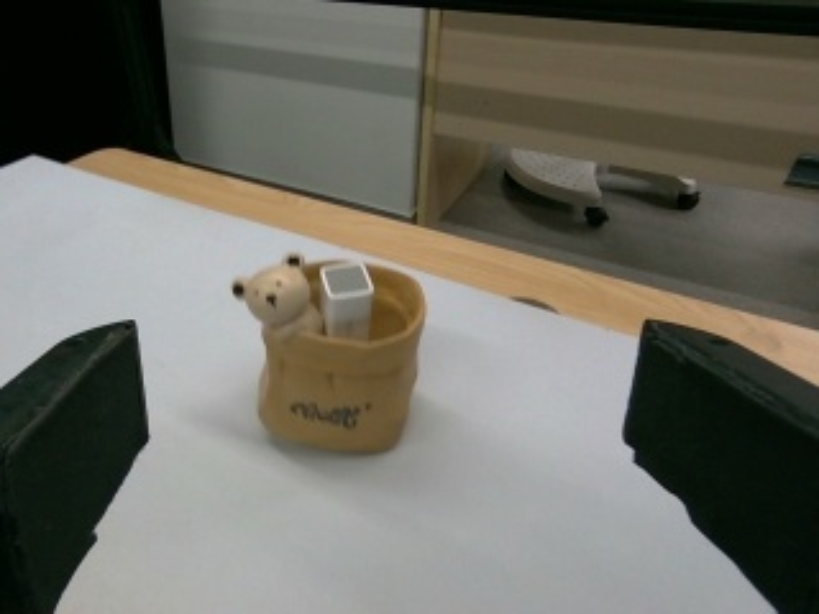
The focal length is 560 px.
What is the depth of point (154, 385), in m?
0.327
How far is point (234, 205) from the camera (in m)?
0.553
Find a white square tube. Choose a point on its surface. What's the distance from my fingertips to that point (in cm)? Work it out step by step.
Where the fingertips would meet: at (380, 339), depth ≈ 11.2 cm
White square tube: at (346, 298), depth ≈ 23.7 cm
Forward = object depth − fingertip depth = 23.7 − 11.2 = 12.5 cm
Right of the fingertips ≈ -0.5 cm
Down from the fingertips ≈ -1.0 cm
Total distance = √(forward² + right² + down²) = √(12.5² + (-0.5)² + (-1.0)²) = 12.5 cm
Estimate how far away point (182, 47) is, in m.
1.657
